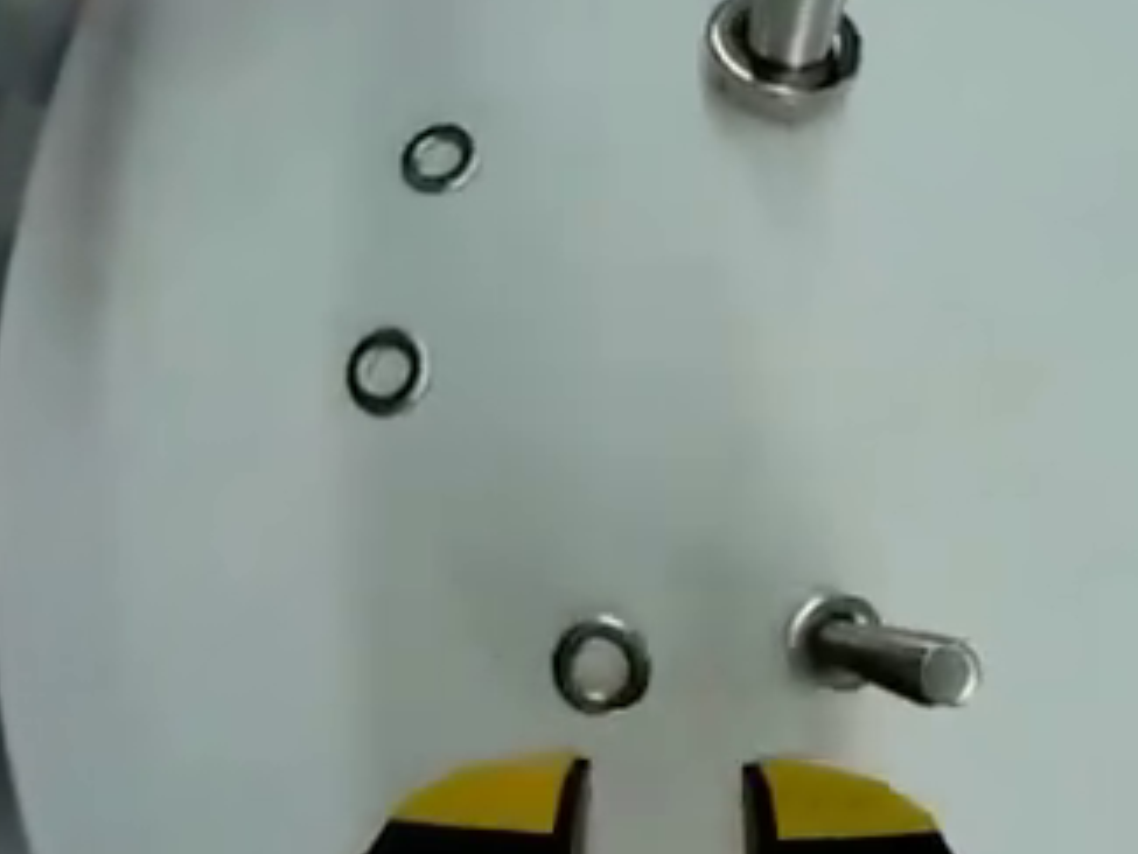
[request] Taking image rows numbered from the bottom, is the row of the small washer at pixel [604, 631] minus the row of the large silver threaded bolt at pixel [775, 40] negative or positive?
[reply] negative
[request] If I crop a thin strip at a time from the right side, which of the small washer at pixel [604, 631] or the large silver threaded bolt at pixel [775, 40] stays in the picture longer?
[reply] the small washer
[request] In a horizontally flipped copy of this image, which side of the small washer at pixel [604, 631] would the large silver threaded bolt at pixel [775, 40] be on, left or right?
[reply] left
